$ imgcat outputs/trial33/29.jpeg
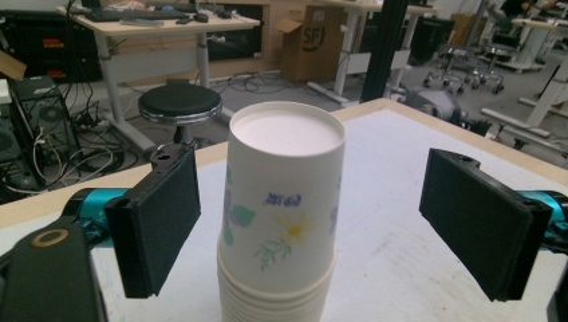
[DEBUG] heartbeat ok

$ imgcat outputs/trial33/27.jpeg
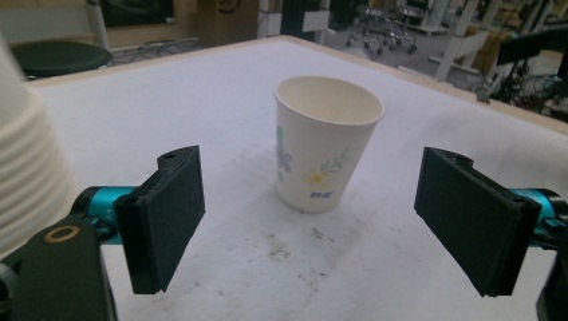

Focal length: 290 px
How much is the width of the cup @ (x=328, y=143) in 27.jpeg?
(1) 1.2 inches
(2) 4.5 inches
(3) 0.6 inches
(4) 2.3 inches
(4)
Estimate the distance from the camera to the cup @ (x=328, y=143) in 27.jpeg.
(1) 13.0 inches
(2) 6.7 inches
(2)
